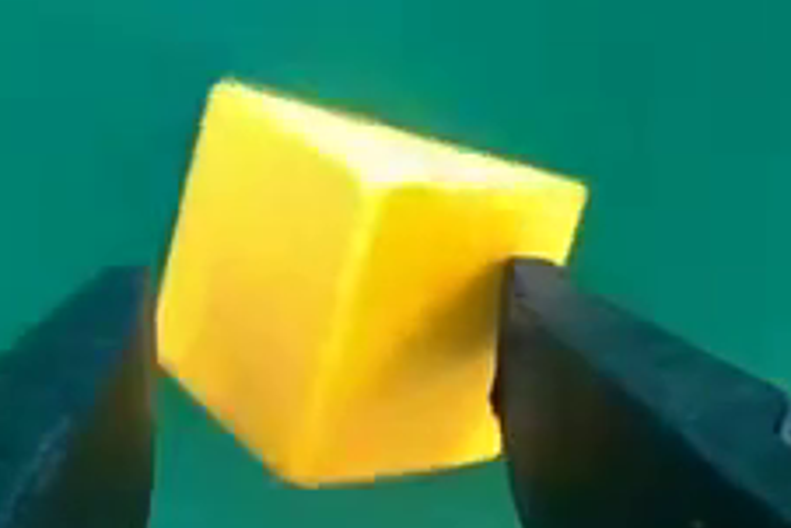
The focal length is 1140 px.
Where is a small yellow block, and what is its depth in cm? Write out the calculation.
Position in the image: (355, 323)
Endpoints: (300, 485), (401, 132)
Size in pixels = sqrt((401 - 300)^2 + (485 - 132)^2) = 367 px
Physical size: about 3.4 cm
Distance = focal length * physical size / size in pixels = 1140 * 3.4 / 367 = 10.6 cm
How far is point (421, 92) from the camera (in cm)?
11.4
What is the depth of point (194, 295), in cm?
11.5
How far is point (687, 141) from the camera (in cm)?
10.9
